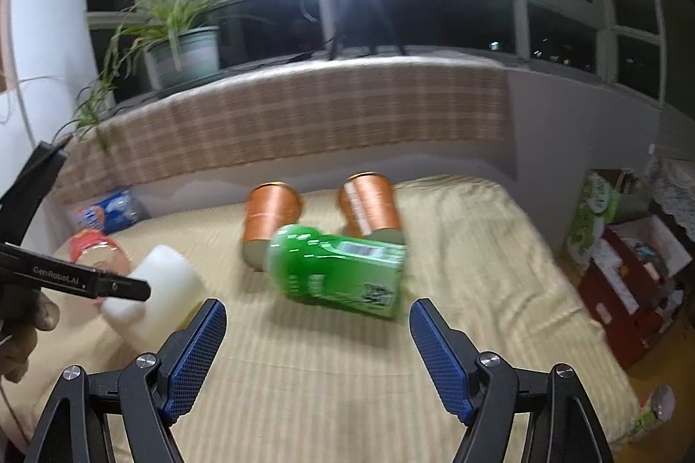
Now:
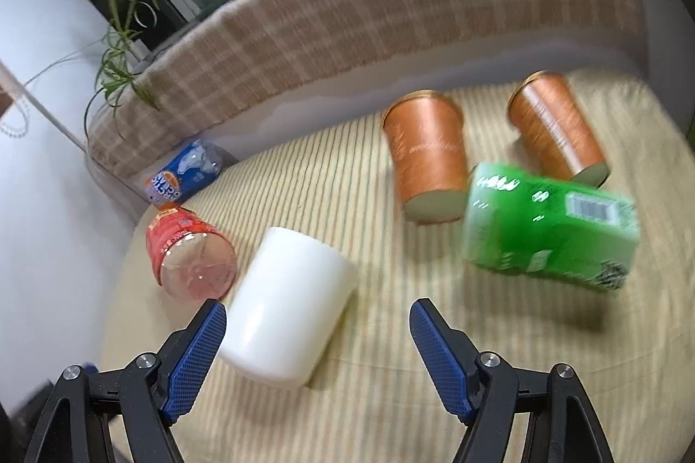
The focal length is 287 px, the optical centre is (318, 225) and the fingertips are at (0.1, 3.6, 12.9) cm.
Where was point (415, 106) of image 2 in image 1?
[266, 190]
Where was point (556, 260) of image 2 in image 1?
[329, 284]
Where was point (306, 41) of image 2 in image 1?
[219, 136]
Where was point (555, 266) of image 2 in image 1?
[330, 288]
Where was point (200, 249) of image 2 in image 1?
[108, 258]
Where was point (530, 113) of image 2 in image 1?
[346, 199]
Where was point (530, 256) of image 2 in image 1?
[307, 280]
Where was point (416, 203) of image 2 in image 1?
[248, 249]
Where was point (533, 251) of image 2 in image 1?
[308, 275]
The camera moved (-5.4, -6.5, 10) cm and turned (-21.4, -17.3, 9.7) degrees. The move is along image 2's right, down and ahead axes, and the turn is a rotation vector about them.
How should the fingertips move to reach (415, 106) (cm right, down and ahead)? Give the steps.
Same point in image 1: (266, 190)
Lens distortion: too large to triangulate
Depth by eye ≈ 19.2 cm
Right of the camera ≈ 7.2 cm
Down from the camera ≈ -9.0 cm
From the fingertips = (right, down, depth) - fingertips = (7.2, -9.0, 19.2) - (0.1, 3.6, 12.9) = (7.1, -12.6, 6.3) cm
Between the fingers? no
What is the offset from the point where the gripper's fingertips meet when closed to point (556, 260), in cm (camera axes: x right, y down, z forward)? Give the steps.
Same point in image 1: (329, 284)
Lens distortion: too large to triangulate
Depth by eye ≈ 11.7 cm
Right of the camera ≈ 13.2 cm
Down from the camera ≈ 1.9 cm
From the fingertips = (right, down, depth) - fingertips = (13.2, 1.9, 11.7) - (0.1, 3.6, 12.9) = (13.1, -1.7, -1.2) cm
Between the fingers? no
